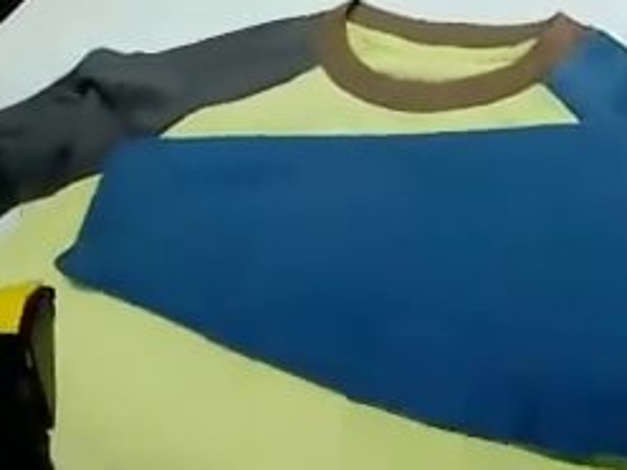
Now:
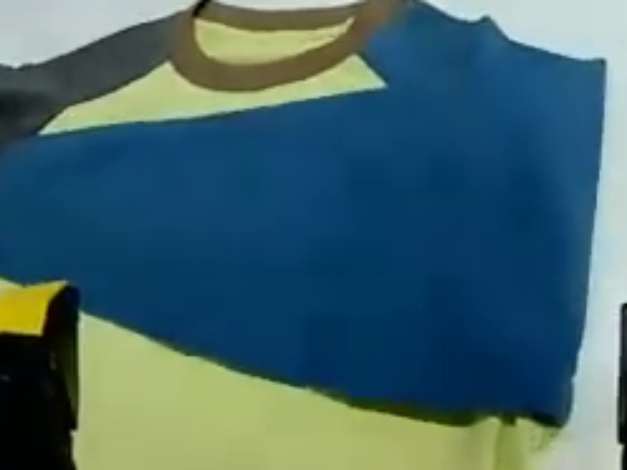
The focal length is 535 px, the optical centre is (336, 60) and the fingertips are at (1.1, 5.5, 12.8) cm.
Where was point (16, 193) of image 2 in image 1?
[132, 200]
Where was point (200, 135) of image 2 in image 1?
[357, 154]
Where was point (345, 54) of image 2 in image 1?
[528, 81]
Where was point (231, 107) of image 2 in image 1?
[399, 128]
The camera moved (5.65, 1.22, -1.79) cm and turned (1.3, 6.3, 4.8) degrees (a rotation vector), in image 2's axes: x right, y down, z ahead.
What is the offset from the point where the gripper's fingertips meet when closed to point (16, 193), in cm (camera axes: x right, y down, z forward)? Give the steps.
In image 1: (132, 200)
Lens distortion: too large to triangulate
Depth by eye ≈ 24.4 cm
Right of the camera ≈ -17.2 cm
Down from the camera ≈ 7.2 cm
From the fingertips = (right, down, depth) - fingertips = (-17.2, 7.2, 24.4) - (1.1, 5.5, 12.8) = (-18.3, 1.7, 11.6) cm
If I closed now, would that point be between the fingertips? no
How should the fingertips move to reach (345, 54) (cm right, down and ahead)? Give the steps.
In image 1: (528, 81)
Lens distortion: small
Without the rotation = (528, 81) rotated by (-1.3, -6.3, -4.8) degrees = (466, 79)
Parallax in x = 466 - 345 = 121 px
Pixels from centre = 466 - 336 = 130 px
Depth = (focal length × move right - pixels from centre × move ahead) / parallax = (535 × 5.65 - 130 × (-1.79)) / 121 = (3022.75 - (-232.7)) / 121 = 3255.45 / 121 = 26.9 cm
Right of the camera = (x - centre x) × depth / focal length = (345 - 336) × 26.9 / 535 = 0.5 cm
Down from the camera = (y - centre y) × depth / focal length = (54 - 60) × 26.9 / 535 = -0.3 cm
From the fingertips = (right, down, depth) - fingertips = (0.5, -0.3, 26.9) - (1.1, 5.5, 12.8) = (-0.6, -5.8, 14.1) cm
If I closed now, would that point be between the fingertips? no
